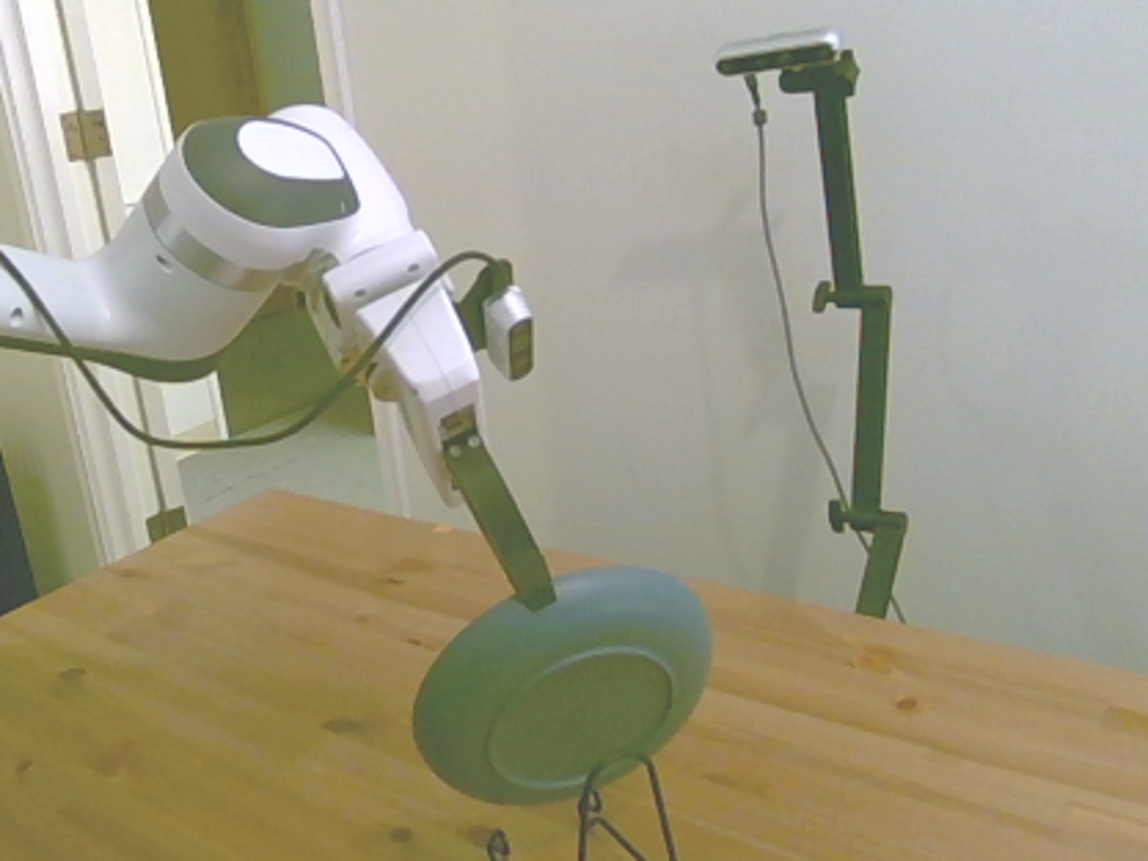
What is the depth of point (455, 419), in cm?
60.9
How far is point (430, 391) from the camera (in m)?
0.544
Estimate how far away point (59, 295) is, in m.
0.614
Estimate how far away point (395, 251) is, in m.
0.586
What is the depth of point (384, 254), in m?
0.586
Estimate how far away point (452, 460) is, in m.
0.602
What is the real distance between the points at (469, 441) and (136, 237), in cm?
22.4
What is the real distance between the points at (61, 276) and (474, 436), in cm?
25.7
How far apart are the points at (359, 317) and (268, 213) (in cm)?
8.0
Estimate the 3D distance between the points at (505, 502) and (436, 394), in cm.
8.6
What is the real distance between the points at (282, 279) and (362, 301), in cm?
9.1
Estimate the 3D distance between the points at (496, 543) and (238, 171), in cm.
24.7
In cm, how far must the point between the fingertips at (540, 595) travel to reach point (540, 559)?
2.0
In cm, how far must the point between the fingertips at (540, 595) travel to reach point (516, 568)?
2.1
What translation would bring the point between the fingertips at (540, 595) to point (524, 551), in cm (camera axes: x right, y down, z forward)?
-0.9, -2.4, -0.1
